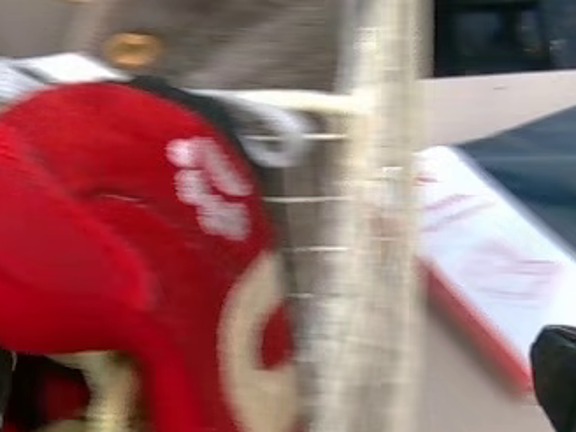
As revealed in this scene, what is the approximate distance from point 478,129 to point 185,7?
343 millimetres

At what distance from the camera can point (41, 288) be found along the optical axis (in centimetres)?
7.9

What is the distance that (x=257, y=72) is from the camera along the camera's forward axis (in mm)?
130

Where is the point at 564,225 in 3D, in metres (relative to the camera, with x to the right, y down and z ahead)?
(0.131, 0.006, 0.346)

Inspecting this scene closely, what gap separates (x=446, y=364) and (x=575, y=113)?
195 mm

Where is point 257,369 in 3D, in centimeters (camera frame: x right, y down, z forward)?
(-0.5, 2.2, 9.7)

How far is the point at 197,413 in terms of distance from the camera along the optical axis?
8.3 centimetres

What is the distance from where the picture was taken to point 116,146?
94 mm

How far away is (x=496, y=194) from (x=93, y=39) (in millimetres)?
280

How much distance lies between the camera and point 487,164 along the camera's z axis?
1.270 feet

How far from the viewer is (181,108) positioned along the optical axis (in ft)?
0.348

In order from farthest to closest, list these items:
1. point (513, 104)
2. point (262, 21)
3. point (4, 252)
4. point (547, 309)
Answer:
point (513, 104), point (547, 309), point (262, 21), point (4, 252)

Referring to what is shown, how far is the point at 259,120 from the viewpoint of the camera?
0.123 m

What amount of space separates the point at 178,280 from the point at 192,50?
0.184 feet

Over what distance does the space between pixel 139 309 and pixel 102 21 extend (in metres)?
0.068

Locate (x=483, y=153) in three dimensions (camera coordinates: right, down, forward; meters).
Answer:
(0.106, -0.033, 0.396)

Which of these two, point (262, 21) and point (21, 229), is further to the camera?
point (262, 21)

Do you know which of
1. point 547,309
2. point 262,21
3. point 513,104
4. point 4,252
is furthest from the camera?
point 513,104

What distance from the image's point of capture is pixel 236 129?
11.3 cm

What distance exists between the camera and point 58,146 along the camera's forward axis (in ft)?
0.291

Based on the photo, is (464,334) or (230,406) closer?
(230,406)

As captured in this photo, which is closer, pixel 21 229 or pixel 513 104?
pixel 21 229
